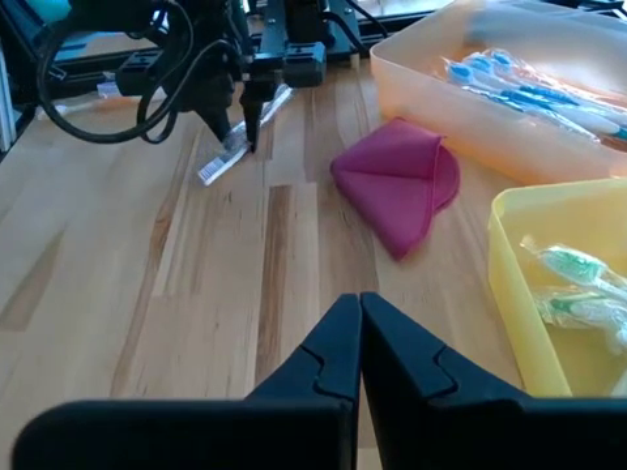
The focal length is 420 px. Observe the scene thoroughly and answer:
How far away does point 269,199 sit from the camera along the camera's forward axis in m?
0.382

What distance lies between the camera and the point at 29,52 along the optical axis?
0.521 metres

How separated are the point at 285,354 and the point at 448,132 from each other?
24.8 cm

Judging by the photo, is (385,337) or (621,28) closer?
(385,337)

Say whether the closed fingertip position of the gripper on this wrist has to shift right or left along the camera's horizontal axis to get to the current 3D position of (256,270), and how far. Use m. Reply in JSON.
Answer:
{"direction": "left", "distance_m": 0.057}

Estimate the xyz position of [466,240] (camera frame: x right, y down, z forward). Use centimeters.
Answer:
(11.8, 0.4, 32.1)

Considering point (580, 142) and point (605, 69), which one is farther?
point (605, 69)

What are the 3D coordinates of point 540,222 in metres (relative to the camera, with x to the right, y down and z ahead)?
(0.144, -0.008, 0.264)

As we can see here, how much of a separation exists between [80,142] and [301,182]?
10.87 inches

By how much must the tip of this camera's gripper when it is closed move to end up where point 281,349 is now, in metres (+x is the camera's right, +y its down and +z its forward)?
(-0.035, 0.058, 0.174)

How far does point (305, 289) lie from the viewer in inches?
12.28

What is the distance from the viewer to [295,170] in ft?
1.323

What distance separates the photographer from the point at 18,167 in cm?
46.8

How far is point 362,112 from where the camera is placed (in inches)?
17.84

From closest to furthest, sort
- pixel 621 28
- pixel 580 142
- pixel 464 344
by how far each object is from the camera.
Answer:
pixel 464 344
pixel 580 142
pixel 621 28

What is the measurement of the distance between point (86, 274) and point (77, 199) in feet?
0.344

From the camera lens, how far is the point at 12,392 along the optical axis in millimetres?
288

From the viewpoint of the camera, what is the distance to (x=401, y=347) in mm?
72

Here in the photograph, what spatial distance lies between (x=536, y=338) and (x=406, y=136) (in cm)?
21.4

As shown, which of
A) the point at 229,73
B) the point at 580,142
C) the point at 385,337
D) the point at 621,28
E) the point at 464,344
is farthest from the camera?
the point at 621,28

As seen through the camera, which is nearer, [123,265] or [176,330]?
[176,330]

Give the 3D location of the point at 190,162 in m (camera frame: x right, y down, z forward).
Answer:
(-0.126, -0.074, 0.434)

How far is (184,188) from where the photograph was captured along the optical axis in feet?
1.335

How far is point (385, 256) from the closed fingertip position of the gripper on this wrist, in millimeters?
217

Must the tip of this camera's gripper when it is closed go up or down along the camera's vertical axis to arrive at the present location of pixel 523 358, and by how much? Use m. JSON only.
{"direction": "down", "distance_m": 0.053}

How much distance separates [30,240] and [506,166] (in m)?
0.429

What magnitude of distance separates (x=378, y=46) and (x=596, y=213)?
24.8 centimetres
